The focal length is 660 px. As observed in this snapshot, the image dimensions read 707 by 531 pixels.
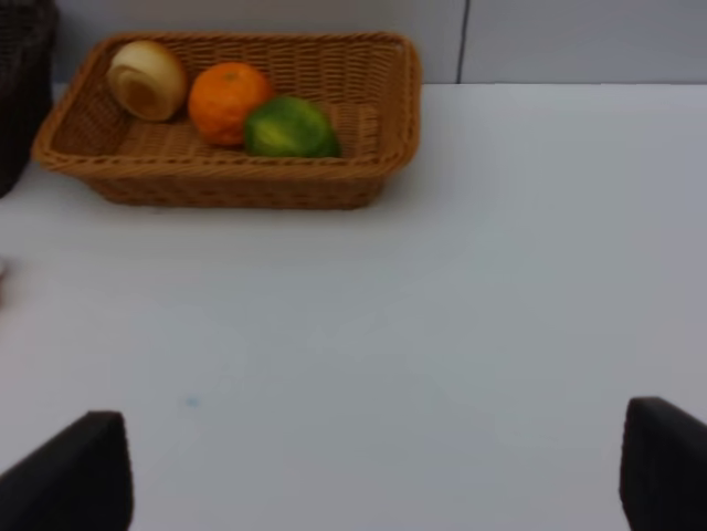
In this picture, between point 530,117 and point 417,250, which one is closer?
point 417,250

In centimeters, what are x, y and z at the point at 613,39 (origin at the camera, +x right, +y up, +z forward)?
(23.9, 21.1, 61.5)

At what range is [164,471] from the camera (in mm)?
400

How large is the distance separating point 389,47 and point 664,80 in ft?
0.887

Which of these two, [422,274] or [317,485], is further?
[422,274]

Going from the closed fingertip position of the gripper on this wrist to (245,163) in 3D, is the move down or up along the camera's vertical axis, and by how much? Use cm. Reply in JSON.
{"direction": "up", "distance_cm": 10.9}

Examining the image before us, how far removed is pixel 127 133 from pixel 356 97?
0.704ft

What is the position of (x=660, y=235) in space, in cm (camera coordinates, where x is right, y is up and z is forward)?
(23.6, 2.7, 51.4)

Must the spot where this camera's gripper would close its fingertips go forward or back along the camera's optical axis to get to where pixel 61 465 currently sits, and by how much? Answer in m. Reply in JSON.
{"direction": "back", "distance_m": 0.023}

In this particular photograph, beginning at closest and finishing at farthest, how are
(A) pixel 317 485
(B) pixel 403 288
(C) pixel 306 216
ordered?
(A) pixel 317 485 → (B) pixel 403 288 → (C) pixel 306 216

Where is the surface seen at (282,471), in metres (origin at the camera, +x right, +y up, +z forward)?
(-0.041, -0.119, 0.396)

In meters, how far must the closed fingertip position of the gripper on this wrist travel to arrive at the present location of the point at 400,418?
0.305

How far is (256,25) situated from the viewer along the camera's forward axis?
0.629m

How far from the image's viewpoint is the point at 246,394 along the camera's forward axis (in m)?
0.433

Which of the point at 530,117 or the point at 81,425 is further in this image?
the point at 530,117

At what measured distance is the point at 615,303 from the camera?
471mm

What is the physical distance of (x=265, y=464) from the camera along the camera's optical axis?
40.0cm

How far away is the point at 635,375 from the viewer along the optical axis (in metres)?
0.431

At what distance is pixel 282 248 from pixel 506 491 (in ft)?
0.805

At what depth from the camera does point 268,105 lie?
528 mm

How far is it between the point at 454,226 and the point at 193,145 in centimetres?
24.2

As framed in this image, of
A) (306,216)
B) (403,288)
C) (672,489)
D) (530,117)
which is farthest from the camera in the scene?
(530,117)

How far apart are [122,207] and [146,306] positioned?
11.7 centimetres

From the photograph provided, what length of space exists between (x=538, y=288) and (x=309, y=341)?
17.0 centimetres

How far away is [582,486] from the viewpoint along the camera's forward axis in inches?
15.10

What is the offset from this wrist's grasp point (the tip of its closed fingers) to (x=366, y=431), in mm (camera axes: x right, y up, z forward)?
(4, -69, 291)

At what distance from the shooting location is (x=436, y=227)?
531 millimetres
